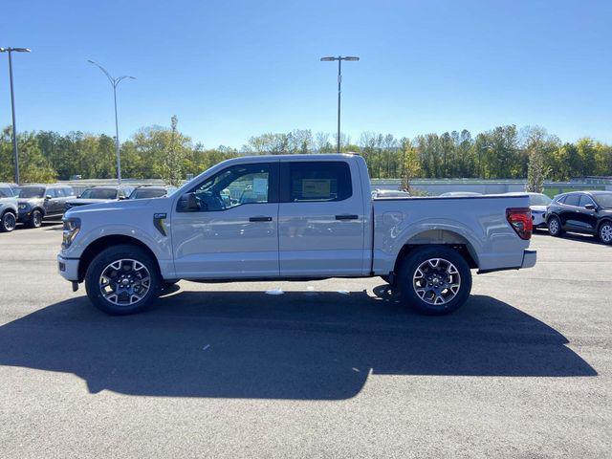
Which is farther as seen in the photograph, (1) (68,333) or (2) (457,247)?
(2) (457,247)

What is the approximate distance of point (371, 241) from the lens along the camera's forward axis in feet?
19.2

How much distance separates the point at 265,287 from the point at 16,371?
12.9ft

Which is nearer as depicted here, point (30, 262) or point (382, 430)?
point (382, 430)

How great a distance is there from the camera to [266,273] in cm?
586

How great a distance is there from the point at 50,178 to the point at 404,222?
157ft

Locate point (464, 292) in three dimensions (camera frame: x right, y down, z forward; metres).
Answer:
(2.07, 0.82, 5.90)

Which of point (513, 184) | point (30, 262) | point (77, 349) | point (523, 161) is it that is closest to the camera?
point (77, 349)

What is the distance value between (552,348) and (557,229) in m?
13.1

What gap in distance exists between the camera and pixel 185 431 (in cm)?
320

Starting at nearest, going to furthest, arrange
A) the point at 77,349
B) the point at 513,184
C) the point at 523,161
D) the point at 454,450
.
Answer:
the point at 454,450
the point at 77,349
the point at 513,184
the point at 523,161

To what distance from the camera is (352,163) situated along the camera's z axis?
5.94m

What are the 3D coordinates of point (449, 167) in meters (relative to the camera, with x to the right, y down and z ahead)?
(24.55, -10.52, 77.06)

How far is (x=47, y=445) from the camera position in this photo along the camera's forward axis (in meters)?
3.03

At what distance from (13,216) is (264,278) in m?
16.3

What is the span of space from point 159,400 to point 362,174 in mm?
3646

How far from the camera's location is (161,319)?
5.80 metres

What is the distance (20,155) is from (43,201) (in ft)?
108

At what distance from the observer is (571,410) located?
350 cm

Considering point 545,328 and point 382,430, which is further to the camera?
point 545,328

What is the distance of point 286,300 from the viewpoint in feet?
22.1

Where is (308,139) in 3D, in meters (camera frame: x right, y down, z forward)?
(0.32, -12.12, 60.59)

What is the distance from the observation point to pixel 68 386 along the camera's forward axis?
3928 millimetres
